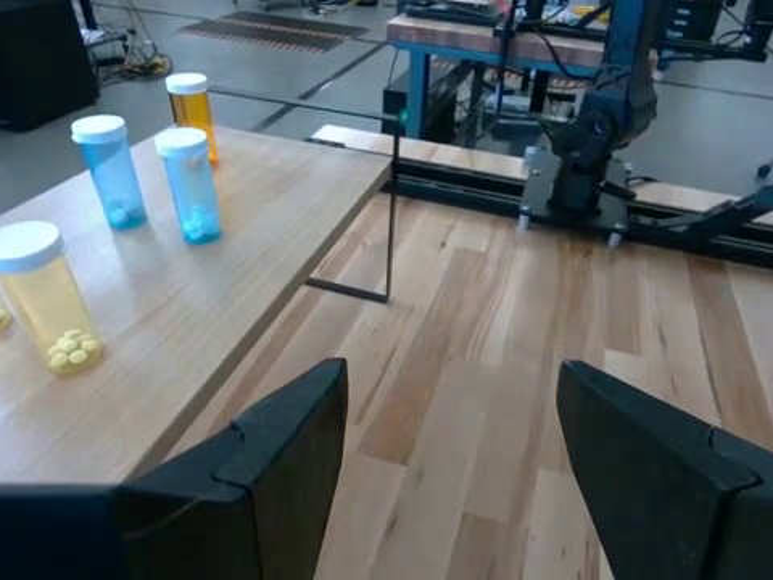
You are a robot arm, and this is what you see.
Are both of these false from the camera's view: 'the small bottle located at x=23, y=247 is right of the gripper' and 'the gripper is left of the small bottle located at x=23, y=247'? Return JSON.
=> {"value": "yes"}
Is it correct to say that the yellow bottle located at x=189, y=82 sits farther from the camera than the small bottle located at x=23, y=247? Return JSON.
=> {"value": "yes"}
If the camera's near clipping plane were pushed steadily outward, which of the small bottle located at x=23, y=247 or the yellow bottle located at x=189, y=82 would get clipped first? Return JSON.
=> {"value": "the small bottle"}
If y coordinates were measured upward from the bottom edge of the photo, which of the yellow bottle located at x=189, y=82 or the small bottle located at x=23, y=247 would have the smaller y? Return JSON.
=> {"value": "the small bottle"}
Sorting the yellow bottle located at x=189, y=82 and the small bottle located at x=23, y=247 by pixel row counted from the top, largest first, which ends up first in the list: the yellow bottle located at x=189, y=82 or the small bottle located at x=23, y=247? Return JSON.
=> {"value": "the small bottle"}
